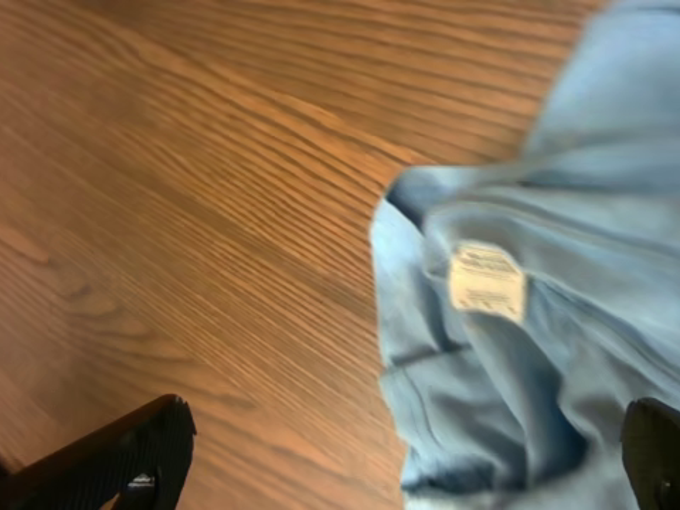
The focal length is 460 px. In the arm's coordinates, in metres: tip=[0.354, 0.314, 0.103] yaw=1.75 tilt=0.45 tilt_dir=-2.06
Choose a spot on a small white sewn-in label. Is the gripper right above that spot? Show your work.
Small white sewn-in label: at (488, 281)
Where the gripper would land: (487, 314)
Offset right in the image ≈ 0.001 m
Offset up in the image ≈ 0.014 m
Image right, in the arm's axes = (cos(yaw), sin(yaw)) = (cos(1.75), sin(1.75)) = (-0.178, 0.984)
Image up, in the arm's axes = (-sin(yaw), cos(yaw)) = (-0.984, -0.178)
Move = offset right × image right + offset up × image up = 0.001 × (-0.178, 0.984) + 0.014 × (-0.984, -0.178) = (-0.014, -0.002) m
New position = tip + move = (0.354, 0.314) + (-0.014, -0.002) = (0.340, 0.312) m
Length of the move = √((-0.014)² + (-0.002)²) = 0.014 m
Lined up (within 0.02 m)? 0.014 < 0.02, so yes
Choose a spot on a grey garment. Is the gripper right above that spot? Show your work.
Grey garment: at (670, 211)
Where the gripper would land: (487, 314)
Offset right in the image ≈ 0.056 m
Offset up in the image ≈ 0.041 m
Image right, in the arm's axes = (cos(yaw), sin(yaw)) = (cos(1.75), sin(1.75)) = (-0.178, 0.984)
Image up, in the arm's axes = (-sin(yaw), cos(yaw)) = (-0.984, -0.178)
Move = offset right × image right + offset up × image up = 0.056 × (-0.178, 0.984) + 0.041 × (-0.984, -0.178) = (-0.050, 0.048) m
New position = tip + move = (0.354, 0.314) + (-0.050, 0.048) = (0.304, 0.362) m
Length of the move = √((-0.050)² + 0.048²) = 0.069 m
Lined up (within 0.02 m)? 0.069 ≥ 0.02, so no
